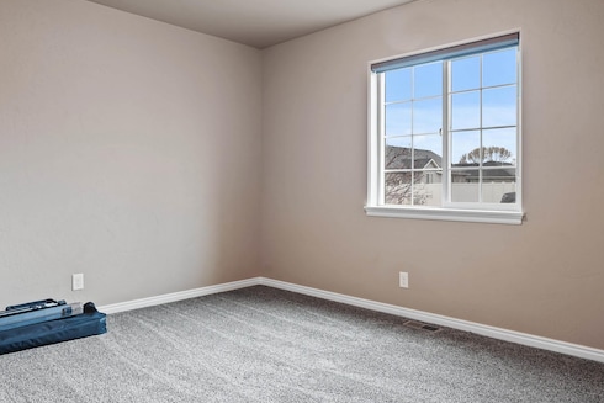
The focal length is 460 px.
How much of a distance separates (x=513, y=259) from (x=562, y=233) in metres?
0.36

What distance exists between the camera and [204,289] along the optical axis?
172 inches

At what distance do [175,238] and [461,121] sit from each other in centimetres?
264

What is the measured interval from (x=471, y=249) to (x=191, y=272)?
98.0 inches

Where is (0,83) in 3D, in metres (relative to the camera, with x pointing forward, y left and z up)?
(3.18, 2.07, 0.81)

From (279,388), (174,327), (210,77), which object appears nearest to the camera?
(279,388)

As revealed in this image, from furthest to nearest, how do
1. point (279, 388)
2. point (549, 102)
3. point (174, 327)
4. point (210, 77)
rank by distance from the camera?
point (210, 77)
point (174, 327)
point (549, 102)
point (279, 388)

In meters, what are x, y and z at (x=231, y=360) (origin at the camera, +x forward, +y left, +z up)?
(2.76, 0.42, -0.94)

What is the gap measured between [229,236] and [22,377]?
2.31 meters

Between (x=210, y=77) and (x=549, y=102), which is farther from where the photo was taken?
(x=210, y=77)

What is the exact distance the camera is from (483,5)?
123 inches

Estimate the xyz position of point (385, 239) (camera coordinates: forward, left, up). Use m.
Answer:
(3.76, -0.69, -0.31)

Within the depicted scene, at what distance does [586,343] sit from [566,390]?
0.56m

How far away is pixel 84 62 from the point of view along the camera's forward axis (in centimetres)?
357

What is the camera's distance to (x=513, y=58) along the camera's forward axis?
3101 mm

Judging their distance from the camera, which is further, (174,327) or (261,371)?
(174,327)

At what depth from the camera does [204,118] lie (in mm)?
4347

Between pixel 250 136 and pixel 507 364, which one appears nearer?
pixel 507 364

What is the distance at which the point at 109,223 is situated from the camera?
376 cm

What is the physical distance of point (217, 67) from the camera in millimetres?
4435

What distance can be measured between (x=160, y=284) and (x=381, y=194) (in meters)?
2.09

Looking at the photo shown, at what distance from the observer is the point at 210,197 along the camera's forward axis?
4425 mm

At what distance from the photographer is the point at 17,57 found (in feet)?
10.7
